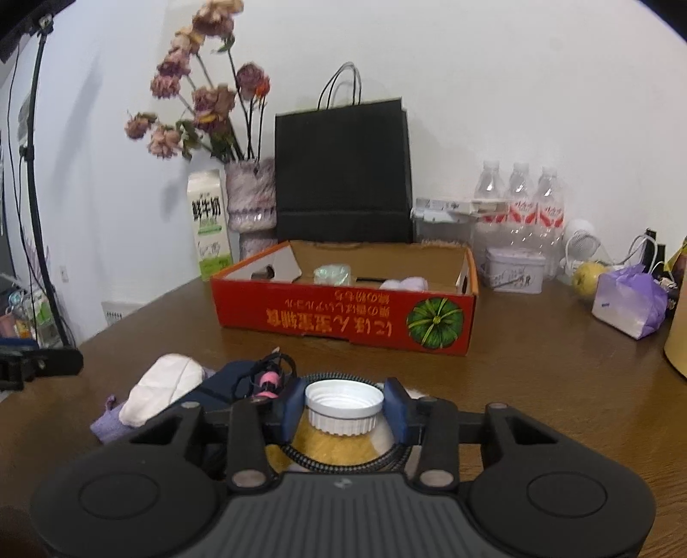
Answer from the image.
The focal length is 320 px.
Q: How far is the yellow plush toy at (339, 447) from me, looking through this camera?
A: Approximately 14.8 cm.
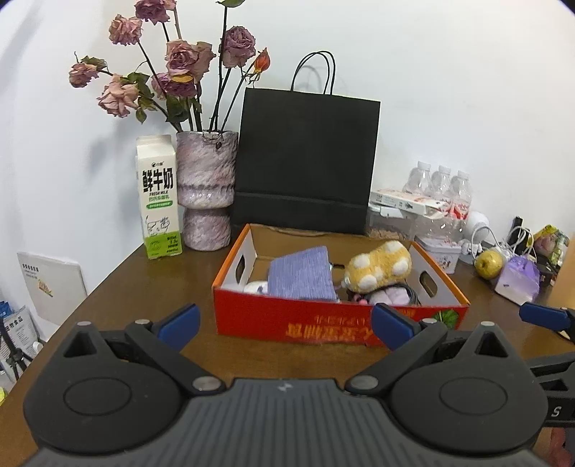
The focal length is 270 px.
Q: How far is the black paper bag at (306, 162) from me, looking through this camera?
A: Approximately 47.2 cm.
